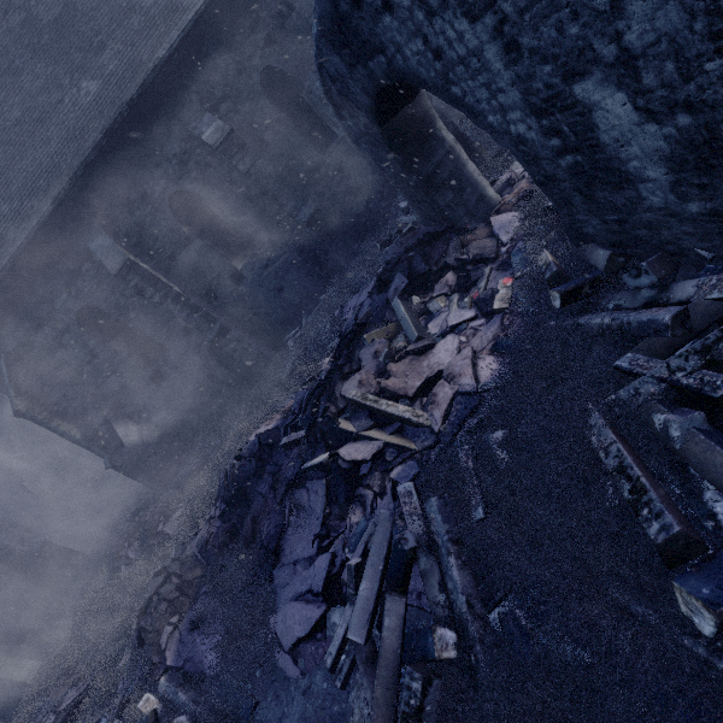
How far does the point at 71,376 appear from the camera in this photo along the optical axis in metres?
11.7

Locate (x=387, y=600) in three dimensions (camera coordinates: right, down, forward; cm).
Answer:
(21, 199, 318)

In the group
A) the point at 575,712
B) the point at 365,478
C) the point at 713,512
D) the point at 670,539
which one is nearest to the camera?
the point at 670,539

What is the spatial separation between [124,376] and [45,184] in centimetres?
557

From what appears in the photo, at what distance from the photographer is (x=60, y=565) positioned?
14.6 m

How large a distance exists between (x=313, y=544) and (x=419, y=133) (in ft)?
20.9

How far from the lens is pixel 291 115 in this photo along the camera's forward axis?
457 inches

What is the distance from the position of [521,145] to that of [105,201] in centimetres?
1137

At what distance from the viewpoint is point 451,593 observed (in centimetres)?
314

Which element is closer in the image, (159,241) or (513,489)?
(513,489)

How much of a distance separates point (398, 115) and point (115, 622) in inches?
457

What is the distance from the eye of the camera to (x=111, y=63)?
405 inches

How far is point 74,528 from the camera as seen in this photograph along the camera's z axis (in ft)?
58.9

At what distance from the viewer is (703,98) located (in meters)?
2.14

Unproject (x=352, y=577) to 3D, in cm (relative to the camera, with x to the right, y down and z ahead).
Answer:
(-10, 233, 413)

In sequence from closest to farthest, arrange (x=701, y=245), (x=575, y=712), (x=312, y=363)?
(x=575, y=712) → (x=701, y=245) → (x=312, y=363)

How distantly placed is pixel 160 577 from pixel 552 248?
27.6 feet

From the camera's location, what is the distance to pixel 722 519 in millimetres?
2288

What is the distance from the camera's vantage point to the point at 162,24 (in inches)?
396

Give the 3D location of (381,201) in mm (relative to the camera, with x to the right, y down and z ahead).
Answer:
(650, -5240, 12724)

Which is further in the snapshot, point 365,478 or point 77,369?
point 77,369

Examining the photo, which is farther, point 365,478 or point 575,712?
point 365,478

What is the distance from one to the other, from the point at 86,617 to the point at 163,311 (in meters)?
8.80
